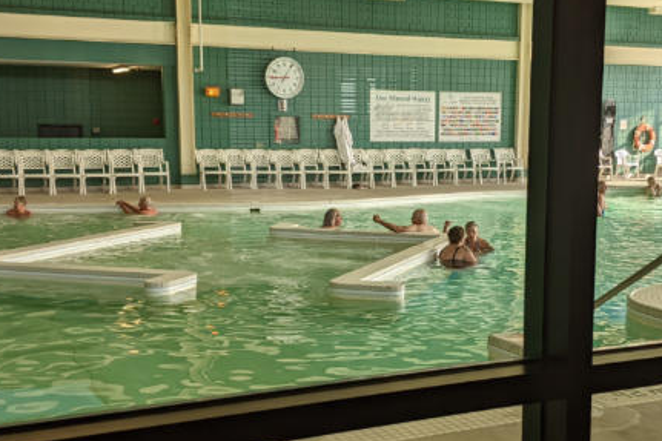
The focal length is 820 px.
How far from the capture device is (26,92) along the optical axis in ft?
47.1

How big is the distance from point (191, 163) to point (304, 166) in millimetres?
1923

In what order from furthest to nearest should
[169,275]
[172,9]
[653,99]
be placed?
[653,99] → [172,9] → [169,275]

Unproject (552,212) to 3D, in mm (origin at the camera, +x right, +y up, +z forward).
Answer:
(315, 11, 1149)

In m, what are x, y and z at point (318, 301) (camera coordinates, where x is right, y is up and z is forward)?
(-0.09, -0.68, 7.03)

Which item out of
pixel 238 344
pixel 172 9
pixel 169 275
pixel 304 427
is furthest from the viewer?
pixel 172 9

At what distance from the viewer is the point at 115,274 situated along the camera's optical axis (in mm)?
7423

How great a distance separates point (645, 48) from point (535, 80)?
697 inches

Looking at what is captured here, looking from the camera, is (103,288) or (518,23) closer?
(103,288)

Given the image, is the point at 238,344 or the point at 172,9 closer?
the point at 238,344

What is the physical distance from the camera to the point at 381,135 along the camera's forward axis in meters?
15.6

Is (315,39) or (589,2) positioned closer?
(589,2)

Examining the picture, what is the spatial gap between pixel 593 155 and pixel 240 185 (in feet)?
45.1

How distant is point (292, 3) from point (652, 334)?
35.1 ft

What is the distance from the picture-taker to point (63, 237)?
9.89m

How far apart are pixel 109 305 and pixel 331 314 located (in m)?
1.79

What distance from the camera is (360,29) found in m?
15.0

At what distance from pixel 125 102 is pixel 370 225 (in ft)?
20.4

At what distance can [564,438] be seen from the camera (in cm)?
121

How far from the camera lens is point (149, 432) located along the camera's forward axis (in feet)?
3.21

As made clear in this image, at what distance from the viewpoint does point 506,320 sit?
6.56m

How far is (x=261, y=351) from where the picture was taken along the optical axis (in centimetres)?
575

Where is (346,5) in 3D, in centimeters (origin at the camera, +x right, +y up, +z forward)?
(29, 392, 1494)
